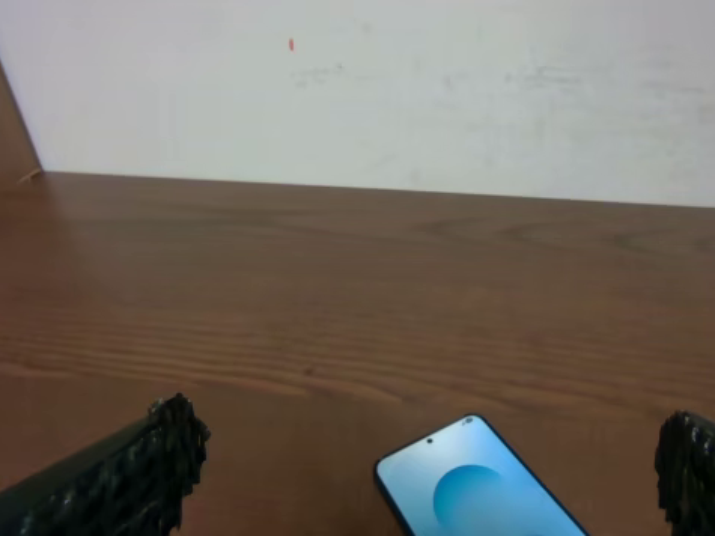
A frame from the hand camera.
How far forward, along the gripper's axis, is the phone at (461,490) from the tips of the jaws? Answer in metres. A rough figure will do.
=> Approx. 0.11 metres.
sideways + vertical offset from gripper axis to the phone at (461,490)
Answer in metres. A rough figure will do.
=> 0.02 metres to the right, 0.15 metres down.
